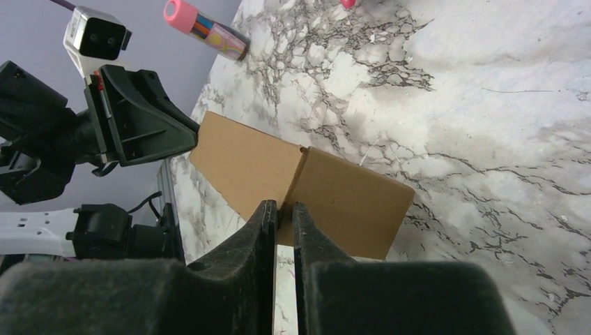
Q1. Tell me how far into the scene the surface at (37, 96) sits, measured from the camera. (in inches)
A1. around 12.2 inches

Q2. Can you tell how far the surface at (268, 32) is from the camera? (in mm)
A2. around 462 millimeters

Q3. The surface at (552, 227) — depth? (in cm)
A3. around 13.6 centimeters

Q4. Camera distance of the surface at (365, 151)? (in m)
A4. around 0.239 meters

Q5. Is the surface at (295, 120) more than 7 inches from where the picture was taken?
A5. yes

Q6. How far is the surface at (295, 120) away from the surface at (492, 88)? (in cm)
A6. around 19.6 centimeters

